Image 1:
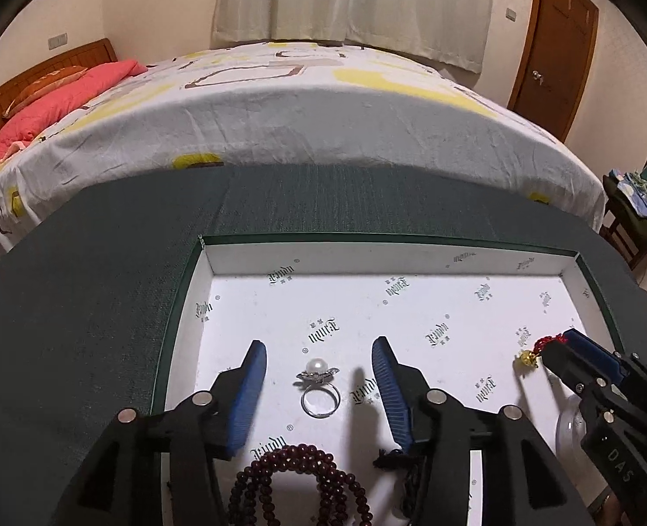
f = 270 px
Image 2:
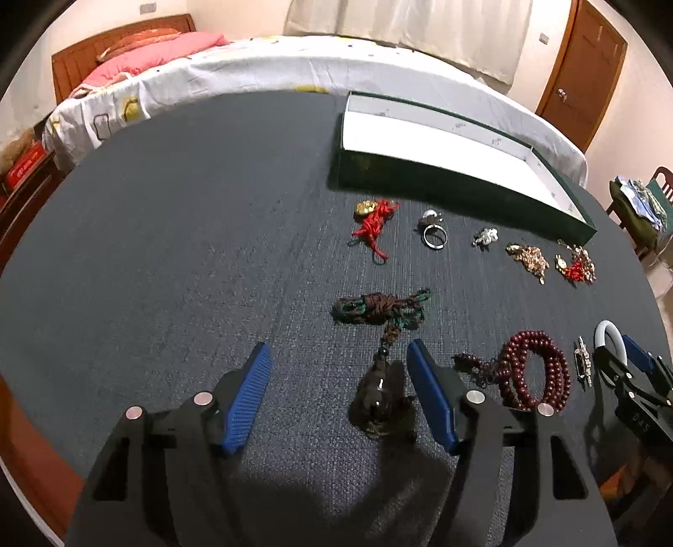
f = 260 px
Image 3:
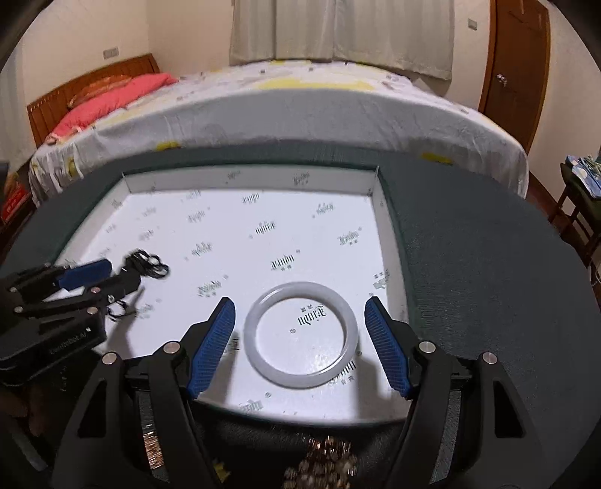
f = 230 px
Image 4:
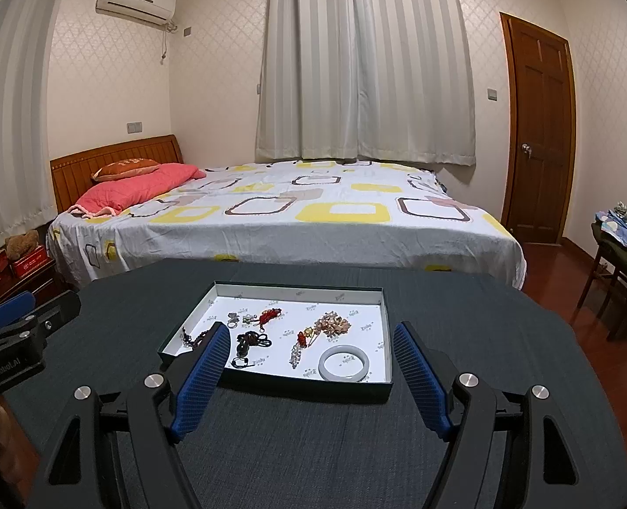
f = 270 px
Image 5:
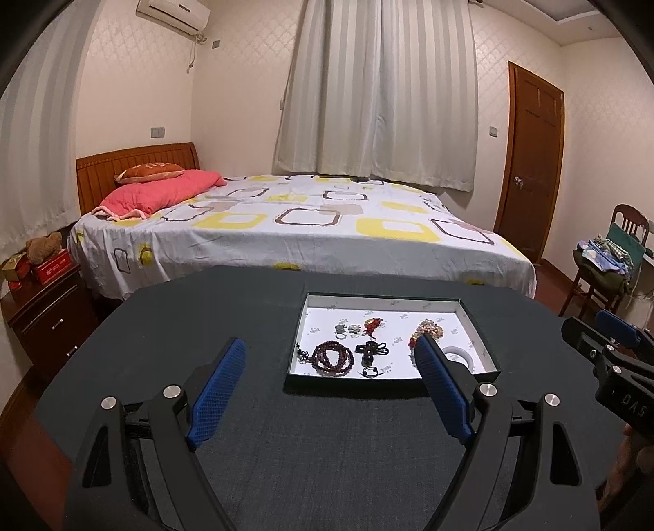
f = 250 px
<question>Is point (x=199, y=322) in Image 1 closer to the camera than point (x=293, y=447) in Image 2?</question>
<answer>No</answer>
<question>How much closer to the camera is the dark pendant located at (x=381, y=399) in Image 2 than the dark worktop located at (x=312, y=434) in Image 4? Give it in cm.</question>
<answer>15 centimeters</answer>
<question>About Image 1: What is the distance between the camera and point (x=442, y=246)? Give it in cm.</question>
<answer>16 centimeters</answer>
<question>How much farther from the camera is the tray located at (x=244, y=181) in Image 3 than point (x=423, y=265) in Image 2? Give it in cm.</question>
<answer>7 centimeters</answer>
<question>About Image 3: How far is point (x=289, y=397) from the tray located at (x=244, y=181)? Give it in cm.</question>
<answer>20 centimeters</answer>
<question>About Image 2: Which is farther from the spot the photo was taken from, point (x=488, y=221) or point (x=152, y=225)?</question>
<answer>Point (x=488, y=221)</answer>
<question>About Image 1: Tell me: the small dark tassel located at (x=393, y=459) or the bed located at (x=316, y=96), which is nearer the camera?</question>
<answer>The small dark tassel</answer>
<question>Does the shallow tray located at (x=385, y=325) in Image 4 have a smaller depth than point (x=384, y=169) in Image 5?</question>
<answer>Yes</answer>
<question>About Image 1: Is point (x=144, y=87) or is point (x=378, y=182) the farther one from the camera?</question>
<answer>Point (x=144, y=87)</answer>
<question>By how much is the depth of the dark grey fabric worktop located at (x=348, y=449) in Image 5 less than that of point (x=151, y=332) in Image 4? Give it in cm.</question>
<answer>17 centimeters</answer>
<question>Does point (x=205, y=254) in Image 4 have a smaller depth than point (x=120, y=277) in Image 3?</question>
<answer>No</answer>
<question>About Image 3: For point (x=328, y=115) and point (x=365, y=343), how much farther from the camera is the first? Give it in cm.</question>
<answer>23 centimeters</answer>
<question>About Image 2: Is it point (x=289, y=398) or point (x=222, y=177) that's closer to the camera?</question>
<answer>Point (x=289, y=398)</answer>
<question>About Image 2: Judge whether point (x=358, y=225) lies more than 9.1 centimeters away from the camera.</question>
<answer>Yes</answer>
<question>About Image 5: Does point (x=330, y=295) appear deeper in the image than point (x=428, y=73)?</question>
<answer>No</answer>
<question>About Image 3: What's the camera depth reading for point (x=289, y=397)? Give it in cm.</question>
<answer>11 centimeters</answer>
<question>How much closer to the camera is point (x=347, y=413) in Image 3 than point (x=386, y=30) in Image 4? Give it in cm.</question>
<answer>129 centimeters</answer>
